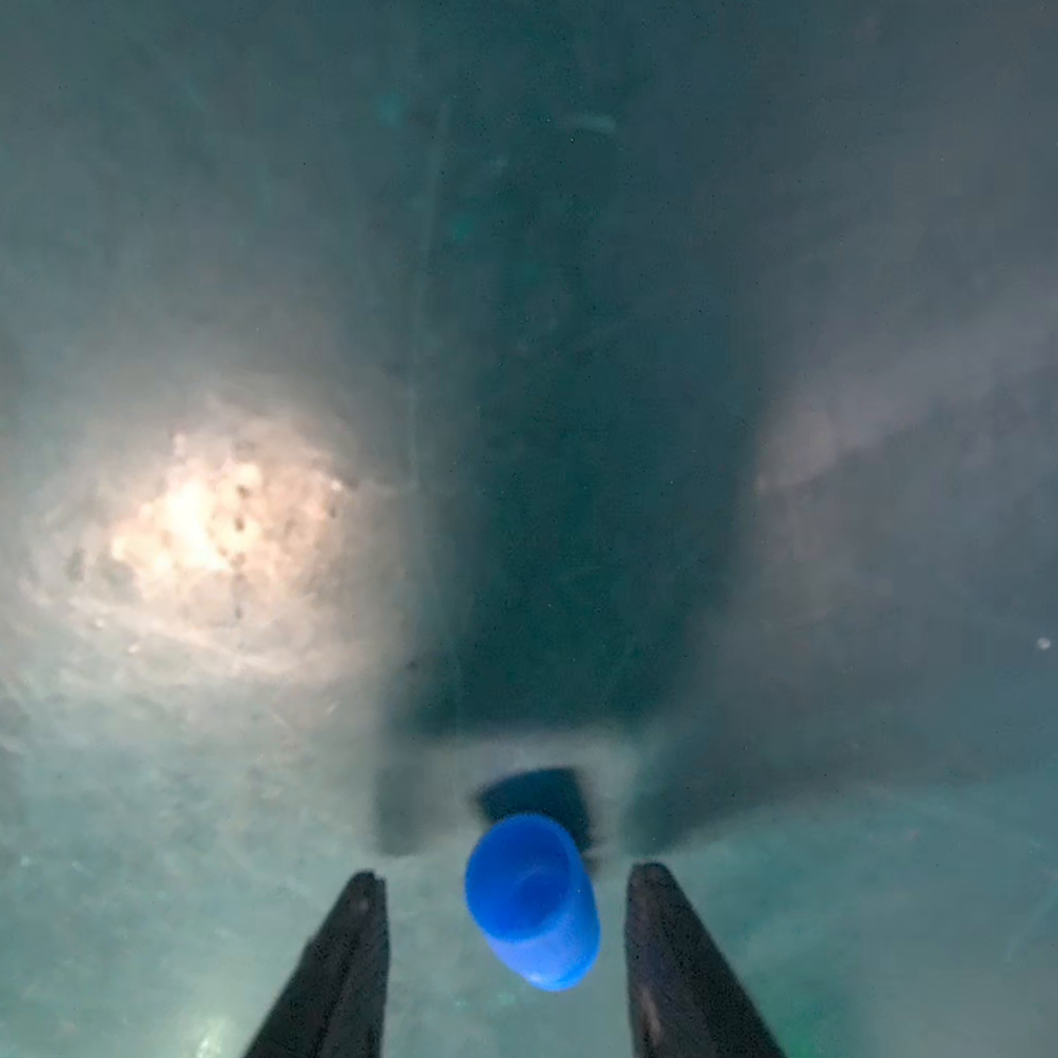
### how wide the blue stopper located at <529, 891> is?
1.4 cm

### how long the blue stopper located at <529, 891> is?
2.3 cm

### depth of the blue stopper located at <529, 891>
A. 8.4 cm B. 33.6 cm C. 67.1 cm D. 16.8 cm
A

